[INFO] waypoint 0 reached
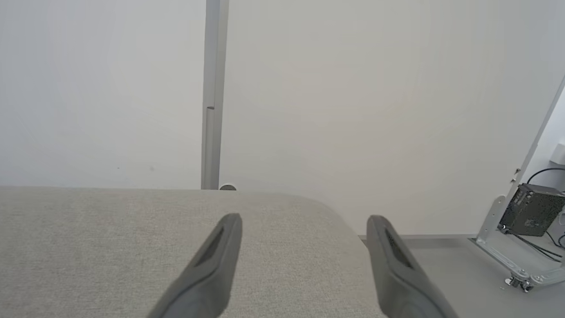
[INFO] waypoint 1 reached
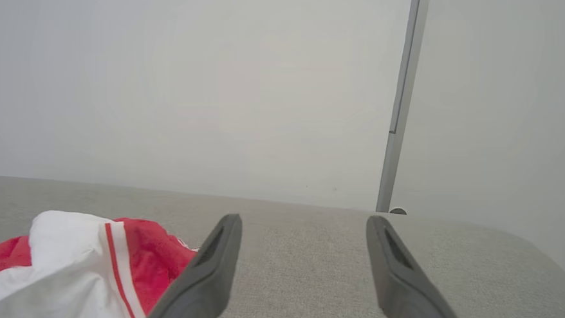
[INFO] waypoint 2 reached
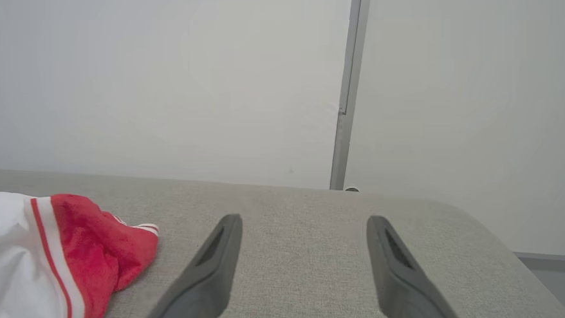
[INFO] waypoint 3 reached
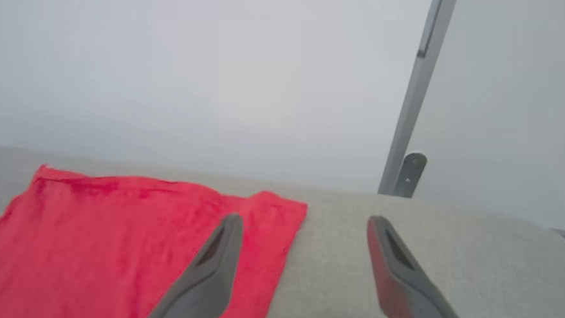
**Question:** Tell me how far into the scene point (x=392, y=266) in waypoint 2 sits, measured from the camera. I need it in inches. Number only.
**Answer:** 3

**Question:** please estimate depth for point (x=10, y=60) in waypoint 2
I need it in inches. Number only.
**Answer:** 26

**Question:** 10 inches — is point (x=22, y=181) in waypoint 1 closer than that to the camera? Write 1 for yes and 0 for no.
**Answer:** 0

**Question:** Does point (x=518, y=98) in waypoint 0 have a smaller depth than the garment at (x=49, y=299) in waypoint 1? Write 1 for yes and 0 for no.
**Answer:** 0

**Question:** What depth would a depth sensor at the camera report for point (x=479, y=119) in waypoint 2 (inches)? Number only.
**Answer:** 27

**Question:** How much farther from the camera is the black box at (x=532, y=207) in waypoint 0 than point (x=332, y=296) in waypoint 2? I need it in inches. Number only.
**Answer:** 35

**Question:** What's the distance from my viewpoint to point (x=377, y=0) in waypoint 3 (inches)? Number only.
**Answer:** 15

